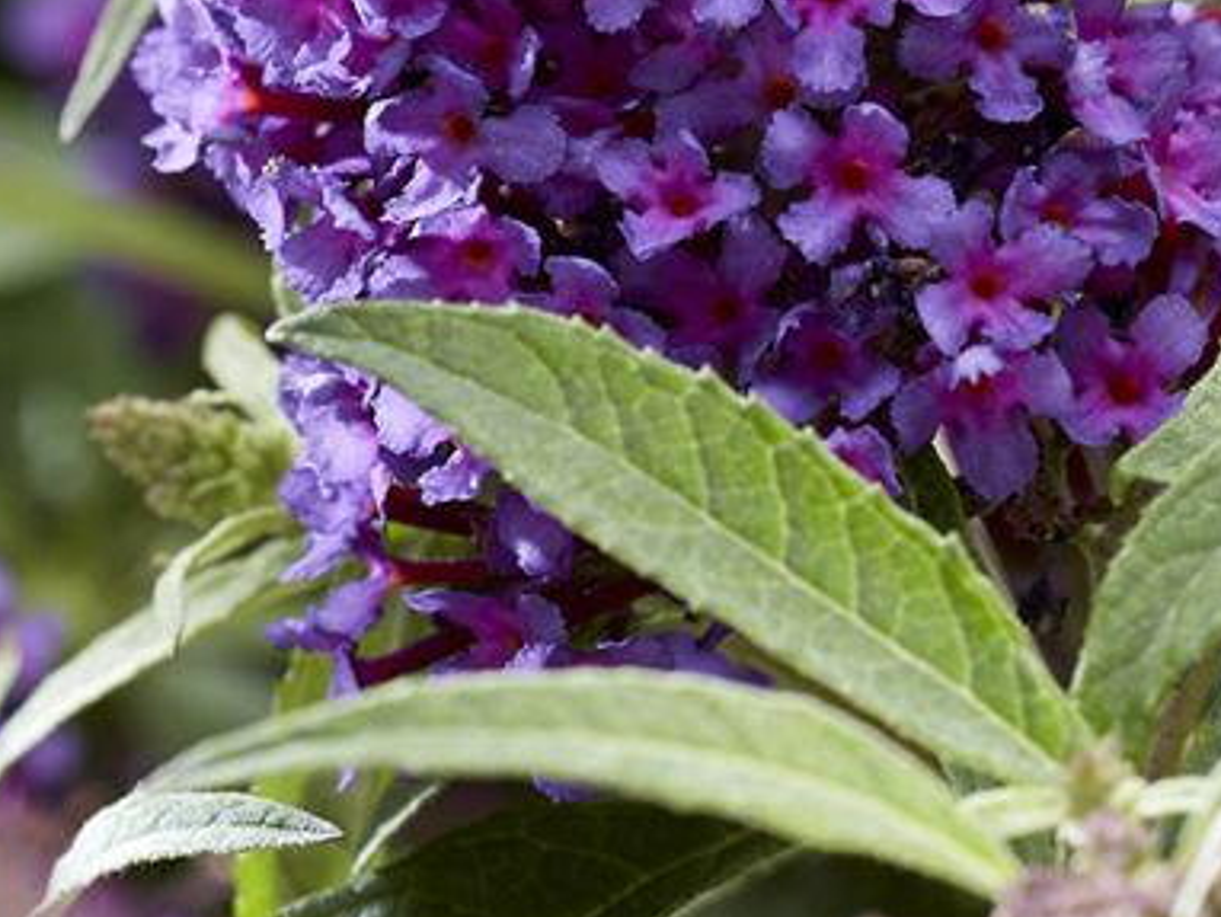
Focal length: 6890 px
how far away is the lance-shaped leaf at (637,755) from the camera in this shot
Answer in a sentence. Measured from the camera, the lance-shaped leaf at (637,755) is 36.5 cm away.
